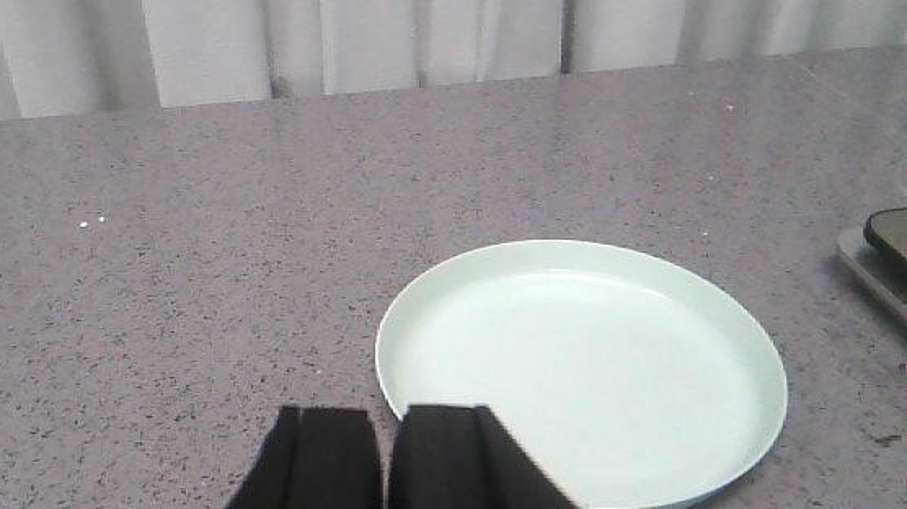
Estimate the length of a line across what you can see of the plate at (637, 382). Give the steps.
Physical span ≈ 18.2 cm
Edge pixels: (417, 277), (761, 457)
Span in pixels = √((761 - 417)² + (457 - 277)²) = 388 px
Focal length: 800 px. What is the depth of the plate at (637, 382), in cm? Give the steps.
Depth = focal length · physical span / span in pixels = 800 · 18.2 / 388 = 37.5 cm
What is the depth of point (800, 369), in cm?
38.6
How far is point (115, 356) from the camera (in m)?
0.415
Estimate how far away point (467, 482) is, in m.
0.098
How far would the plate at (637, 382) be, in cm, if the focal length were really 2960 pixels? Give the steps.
Depth = focal length · physical span / span in pixels = 2960 · 18.2 / 388 = 138.8 cm
